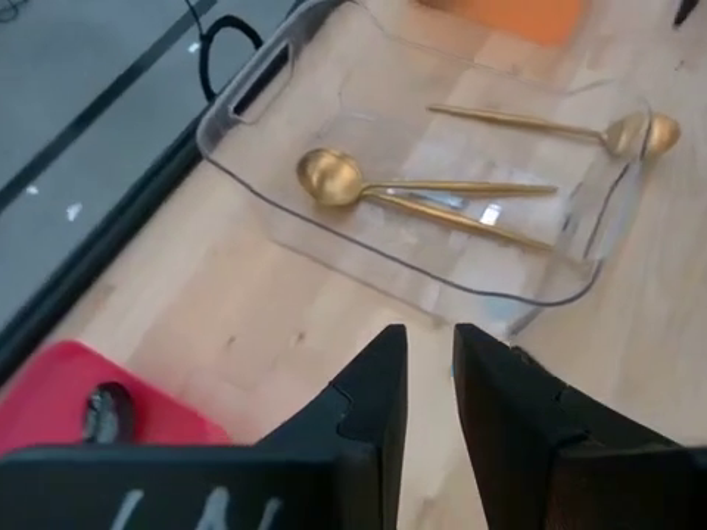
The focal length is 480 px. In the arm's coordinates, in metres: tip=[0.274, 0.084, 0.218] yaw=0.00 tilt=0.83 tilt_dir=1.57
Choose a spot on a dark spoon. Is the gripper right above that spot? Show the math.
Dark spoon: at (106, 412)
Spot straight below the gripper: (400, 460)
Gap right in the image ≈ -0.188 m
Gap up in the image ≈ 0.027 m
Image right, in the arm's axes = (cos(yaw), sin(yaw)) = (cos(0.00), sin(0.00)) = (1.000, 0.000)
Image up, in the arm's axes = (-sin(yaw), cos(yaw)) = (0.000, 1.000)
Move = gap right · image right + gap up · image up = -0.188 · (1.000, 0.000) + 0.027 · (0.000, 1.000) = (-0.188, 0.027) m
New position = tip + move = (0.274, 0.084) + (-0.188, 0.027) = (0.086, 0.111) m
Distance to move = √((-0.188)² + 0.027²) = 0.190 m
Lined up (within 0.02 m)? 0.190 ≥ 0.02, so no
